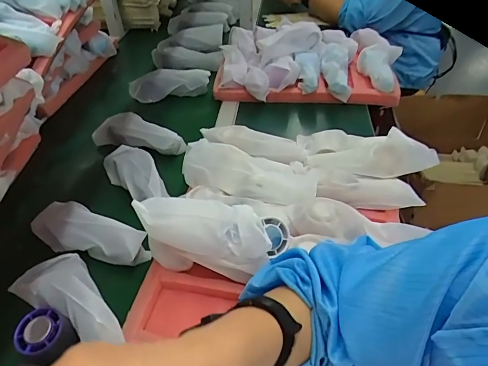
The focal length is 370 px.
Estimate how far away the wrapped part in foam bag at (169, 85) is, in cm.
88.2
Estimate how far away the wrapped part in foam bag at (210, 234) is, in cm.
45.9
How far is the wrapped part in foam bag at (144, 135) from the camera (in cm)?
73.8
